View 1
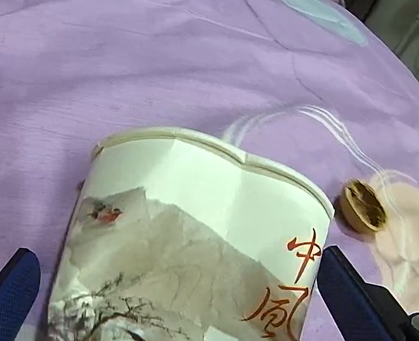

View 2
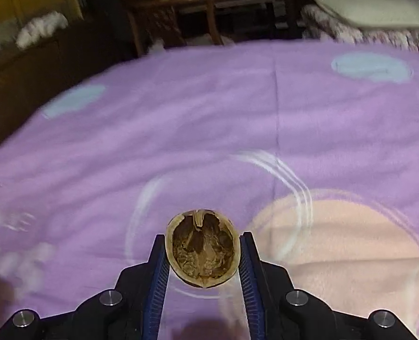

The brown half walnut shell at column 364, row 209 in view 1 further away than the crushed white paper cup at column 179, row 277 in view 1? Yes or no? yes
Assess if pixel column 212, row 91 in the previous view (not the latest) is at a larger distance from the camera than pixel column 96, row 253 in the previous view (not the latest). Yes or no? yes
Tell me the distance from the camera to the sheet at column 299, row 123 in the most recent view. 327 millimetres
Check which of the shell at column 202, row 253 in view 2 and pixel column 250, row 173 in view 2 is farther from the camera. pixel column 250, row 173 in view 2
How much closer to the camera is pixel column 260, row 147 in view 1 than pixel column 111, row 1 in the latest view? 2067 millimetres
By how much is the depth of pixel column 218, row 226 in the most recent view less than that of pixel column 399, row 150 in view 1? 152 millimetres
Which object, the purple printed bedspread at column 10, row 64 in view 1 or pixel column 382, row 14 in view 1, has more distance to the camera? pixel column 382, row 14 in view 1
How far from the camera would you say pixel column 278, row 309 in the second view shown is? 75 millimetres
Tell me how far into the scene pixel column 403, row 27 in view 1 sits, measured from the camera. 1435 millimetres
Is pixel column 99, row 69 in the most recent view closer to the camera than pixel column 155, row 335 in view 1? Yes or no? no
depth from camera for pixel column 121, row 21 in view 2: 1362 millimetres
